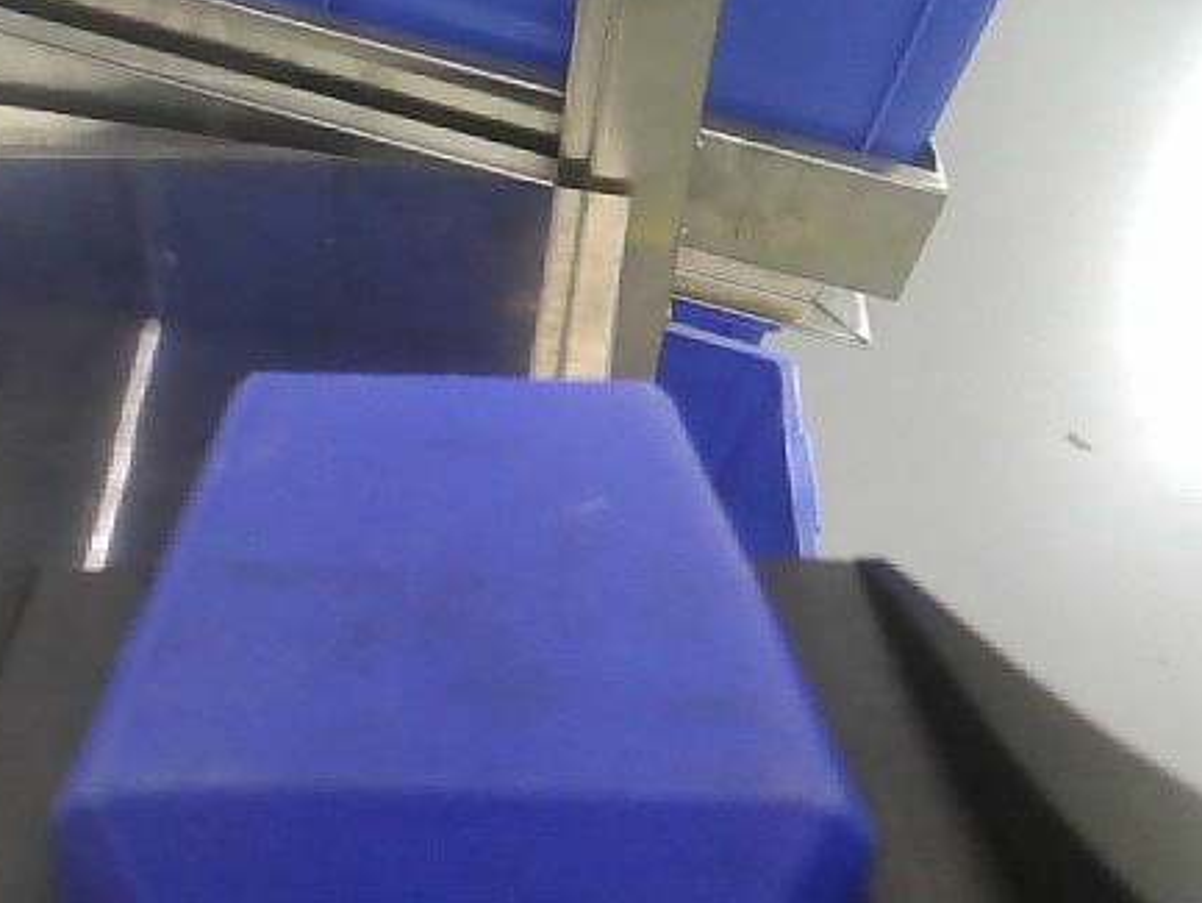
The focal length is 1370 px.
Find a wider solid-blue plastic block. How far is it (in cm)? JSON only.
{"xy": [456, 718], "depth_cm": 7.4}
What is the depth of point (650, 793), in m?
0.069
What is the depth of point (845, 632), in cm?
10.0
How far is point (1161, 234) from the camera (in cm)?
216.7
